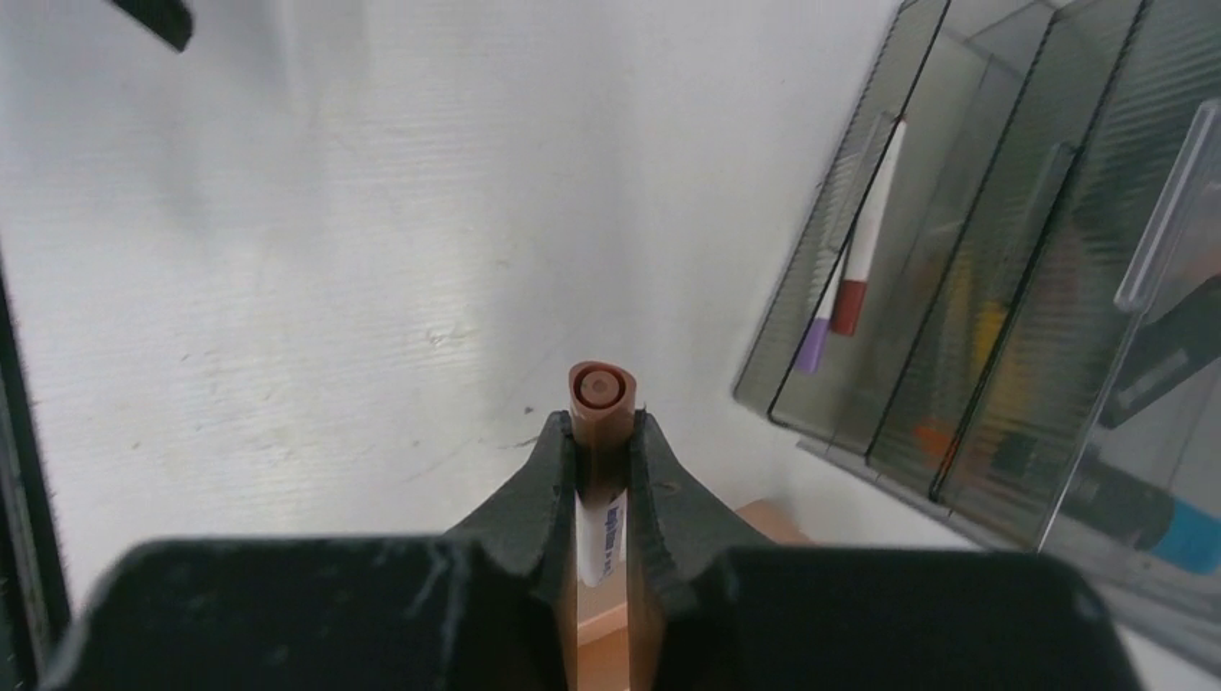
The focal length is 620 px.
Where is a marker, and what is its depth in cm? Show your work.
Pixel: (850, 301)
Opposite edges: (840, 334), (899, 119)
Size in the image = sqrt((899 - 840)**2 + (334 - 119)**2) = 223 px
Real size ~ 11.2 cm
Distance from the camera = focal length * real size / size in the image = 620 * 11.2 / 223 = 31.1 cm
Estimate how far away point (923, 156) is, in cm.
35.6
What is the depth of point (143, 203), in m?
0.29
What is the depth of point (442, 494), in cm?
32.9
